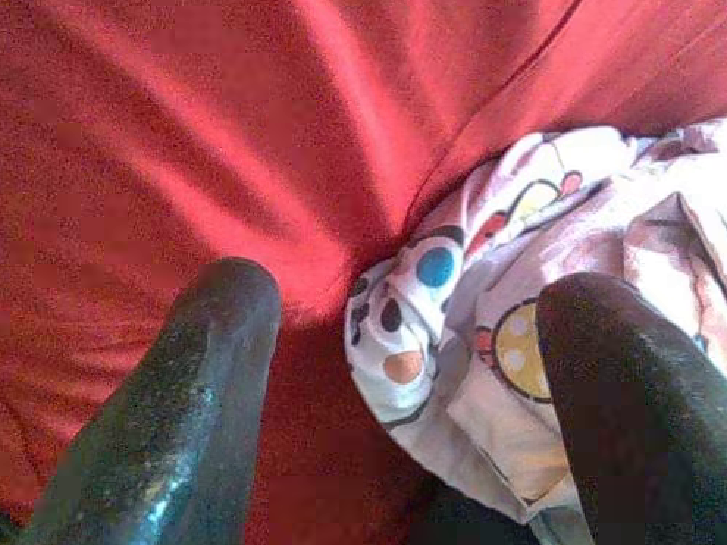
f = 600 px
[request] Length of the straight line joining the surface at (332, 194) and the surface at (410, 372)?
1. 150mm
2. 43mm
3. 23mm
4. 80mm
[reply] 1
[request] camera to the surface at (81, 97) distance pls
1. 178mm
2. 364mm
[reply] 1
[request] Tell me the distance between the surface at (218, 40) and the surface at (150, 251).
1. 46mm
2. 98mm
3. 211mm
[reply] 2
